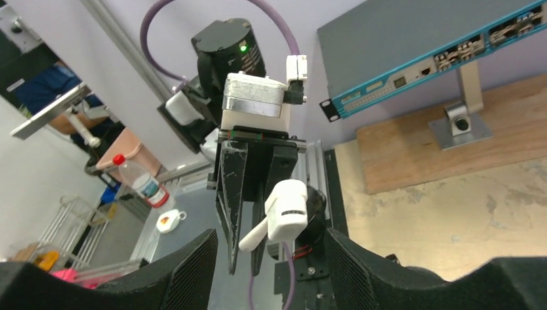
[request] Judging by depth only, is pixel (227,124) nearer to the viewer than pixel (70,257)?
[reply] yes
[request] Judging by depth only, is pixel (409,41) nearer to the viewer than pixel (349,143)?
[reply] yes
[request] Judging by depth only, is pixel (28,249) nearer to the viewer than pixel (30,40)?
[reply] no
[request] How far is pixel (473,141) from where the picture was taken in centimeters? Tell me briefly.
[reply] Roughly 60.5 centimeters from the viewpoint.
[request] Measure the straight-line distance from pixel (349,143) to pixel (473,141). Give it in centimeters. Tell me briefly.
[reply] 28.3 centimeters
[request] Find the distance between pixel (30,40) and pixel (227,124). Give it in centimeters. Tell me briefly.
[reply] About 102.3 centimeters.
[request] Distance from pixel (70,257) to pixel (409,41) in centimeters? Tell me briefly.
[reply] Straight line: 274.2 centimeters.
